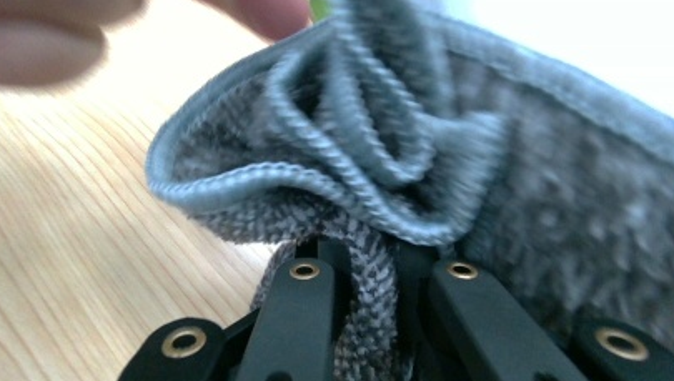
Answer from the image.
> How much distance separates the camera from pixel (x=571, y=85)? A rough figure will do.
About 0.07 m
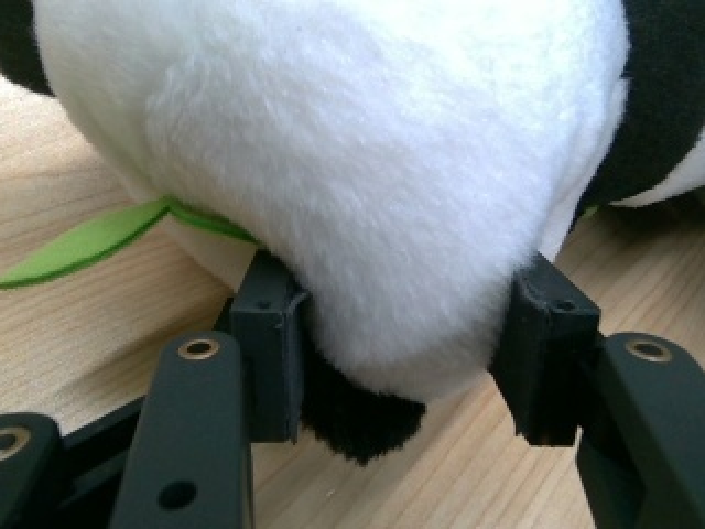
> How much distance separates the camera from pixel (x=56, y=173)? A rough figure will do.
About 0.15 m
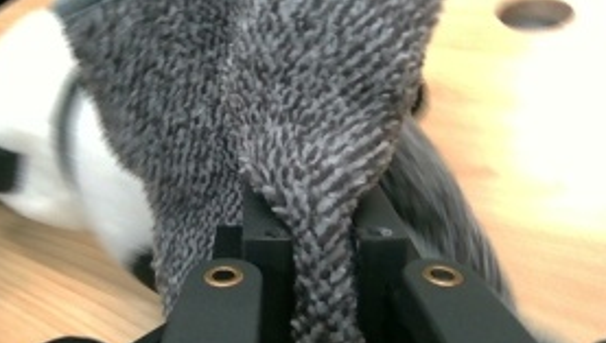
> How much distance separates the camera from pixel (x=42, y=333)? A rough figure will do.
About 0.23 m
